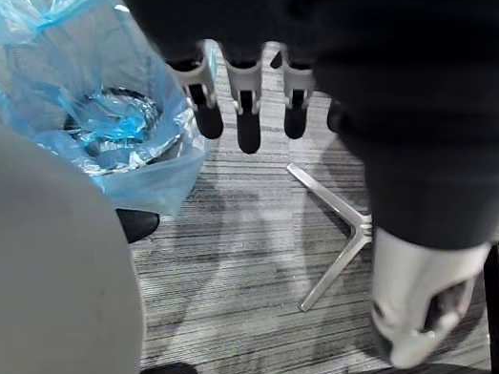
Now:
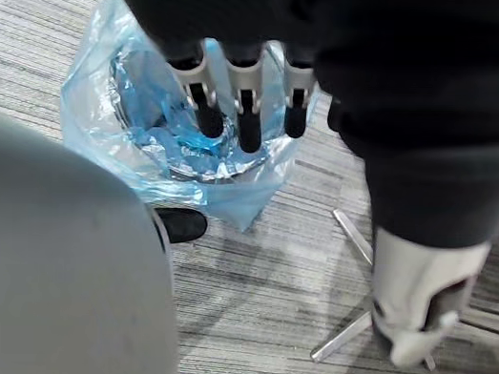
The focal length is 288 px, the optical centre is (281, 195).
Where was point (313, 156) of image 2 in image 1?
hidden
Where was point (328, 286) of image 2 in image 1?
[300, 240]
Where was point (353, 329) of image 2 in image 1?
[333, 272]
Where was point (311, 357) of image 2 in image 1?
[299, 308]
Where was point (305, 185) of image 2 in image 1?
hidden
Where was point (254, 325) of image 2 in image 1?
[237, 297]
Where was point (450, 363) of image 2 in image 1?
hidden
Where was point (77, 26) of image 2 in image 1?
out of view
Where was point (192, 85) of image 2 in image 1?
on the gripper
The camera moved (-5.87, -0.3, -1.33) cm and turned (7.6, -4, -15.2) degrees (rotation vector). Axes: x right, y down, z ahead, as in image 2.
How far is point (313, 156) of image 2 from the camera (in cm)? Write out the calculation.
Match in image 1: hidden, so can't triangulate
Depth by eye ≈ 68.3 cm
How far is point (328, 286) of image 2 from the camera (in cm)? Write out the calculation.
Match in image 1: (300, 240)
Lens distortion: small
With the camera's turn undone = (300, 240) rotated by (-7.6, 4, 15.2) degrees = (303, 286)
Parallax in x = 303 − 328 = -25 px
Pixels from centre = 303 − 281 = 22 px
Depth = (focal length × move right − pixels from centre × move ahead) ÷ parallax = (288 × (-5.87) − 22 × (-1.33)) ÷ (-25) = (-1690.56 − (-29.26)) ÷ (-25) = -1661.3 ÷ (-25) = 66.5 cm
